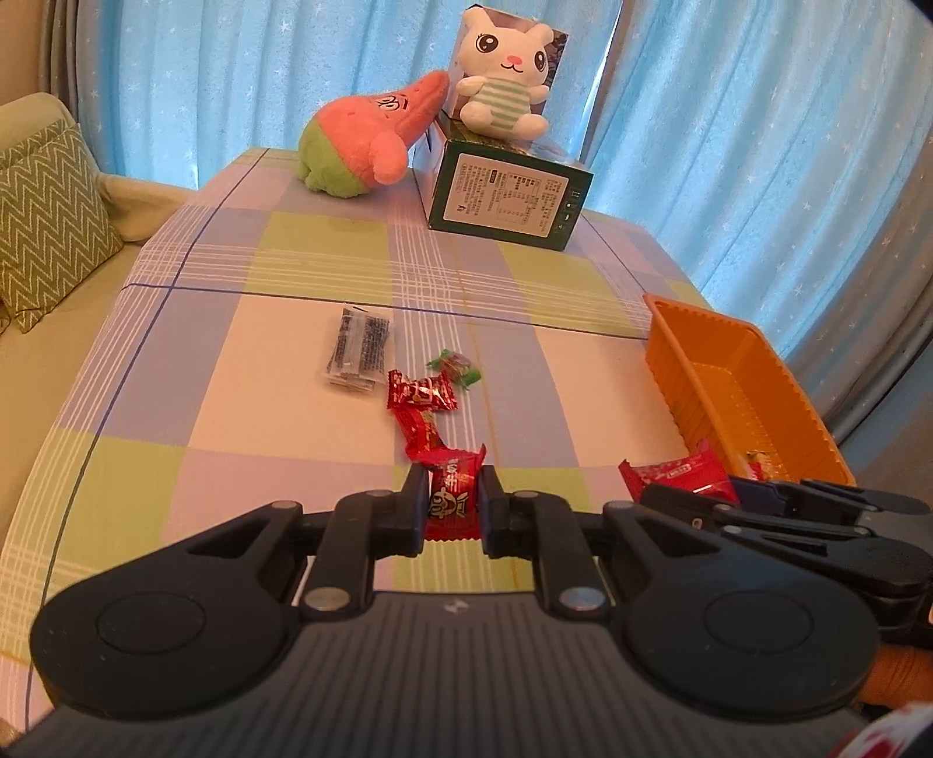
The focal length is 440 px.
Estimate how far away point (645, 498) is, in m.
0.188
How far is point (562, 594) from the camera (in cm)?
6.0
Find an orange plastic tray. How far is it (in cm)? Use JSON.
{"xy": [730, 393], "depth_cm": 46.8}
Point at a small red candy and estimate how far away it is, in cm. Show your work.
Pixel: (432, 393)
Endpoints: (388, 389), (453, 391)
Apparent size = sqrt((453 - 388)**2 + (391 - 389)**2) = 65 px
Actual size ~ 5.0 cm
Depth = focal length * actual size / apparent size = 440 * 5.0 / 65 = 33.8 cm
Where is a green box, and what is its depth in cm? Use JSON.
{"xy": [523, 193], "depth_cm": 53.0}
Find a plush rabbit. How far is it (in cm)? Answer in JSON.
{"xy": [503, 64], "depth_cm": 43.9}
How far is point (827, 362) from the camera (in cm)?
96.0
